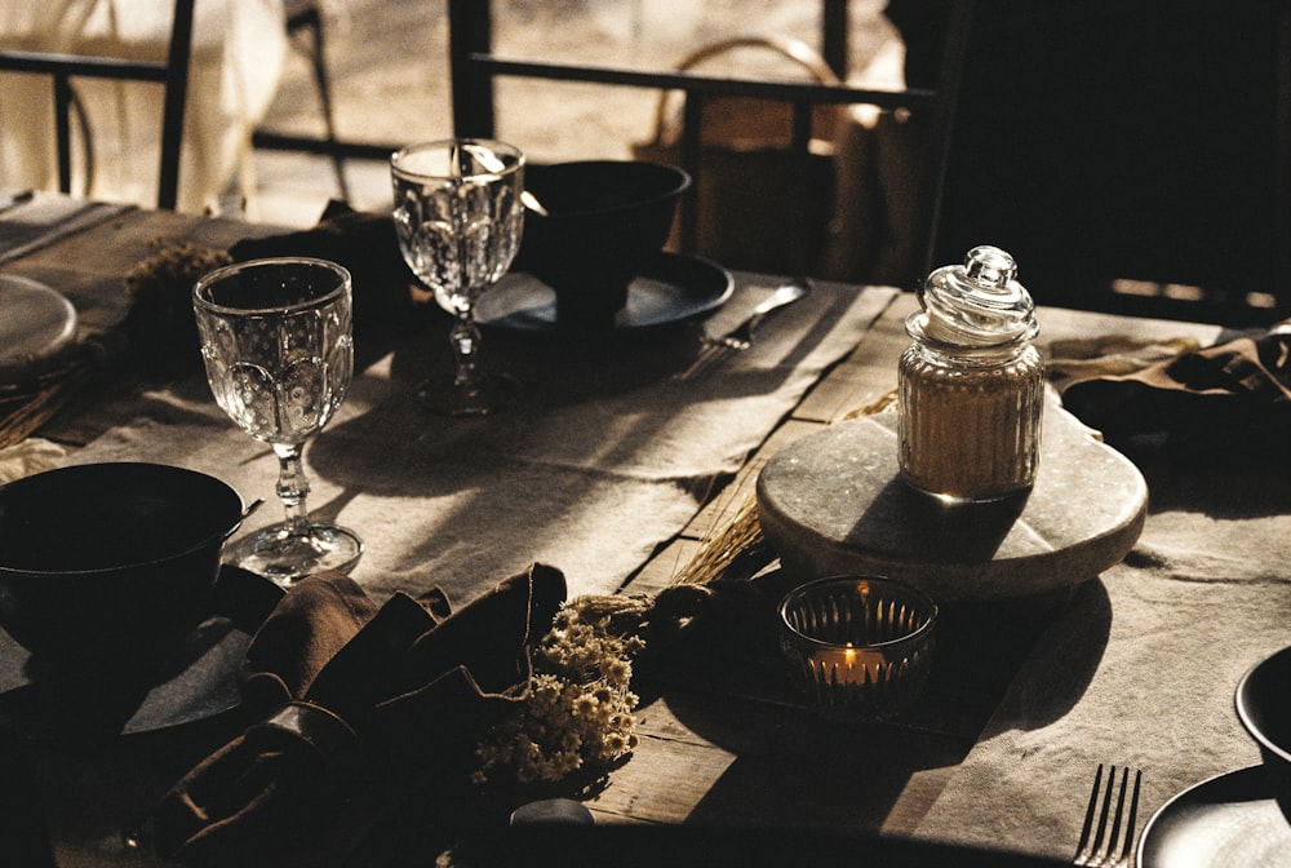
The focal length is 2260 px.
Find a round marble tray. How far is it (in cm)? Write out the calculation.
Location: (940, 537)
Opposite edges: (758, 506), (1141, 522)
Span in the image = sqrt((1141 - 758)^2 + (522 - 506)^2) = 383 px
Real span ≈ 19.9 cm
Depth = focal length * real span / span in the image = 2260 * 19.9 / 383 = 117.4 cm
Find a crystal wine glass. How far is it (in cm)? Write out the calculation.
Location: (280, 389)
Opposite edges: (267, 260), (298, 578)
Span in the image = sqrt((298 - 267)^2 + (578 - 260)^2) = 320 px
Real span ≈ 17.3 cm
Depth = focal length * real span / span in the image = 2260 * 17.3 / 320 = 122.2 cm
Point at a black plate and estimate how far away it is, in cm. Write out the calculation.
Location: (643, 308)
Opposite edges: (475, 310), (733, 284)
Span in the image = sqrt((733 - 475)^2 + (310 - 284)^2) = 259 px
Real span ≈ 18.5 cm
Depth = focal length * real span / span in the image = 2260 * 18.5 / 259 = 161.4 cm
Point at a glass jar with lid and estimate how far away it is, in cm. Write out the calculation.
Location: (972, 382)
Opposite edges: (967, 499), (977, 248)
Span in the image = sqrt((977 - 967)^2 + (499 - 248)^2) = 251 px
Real span ≈ 13.0 cm
Depth = focal length * real span / span in the image = 2260 * 13.0 / 251 = 117.1 cm
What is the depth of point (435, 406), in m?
1.454
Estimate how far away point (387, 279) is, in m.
1.580
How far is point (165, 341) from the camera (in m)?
1.527
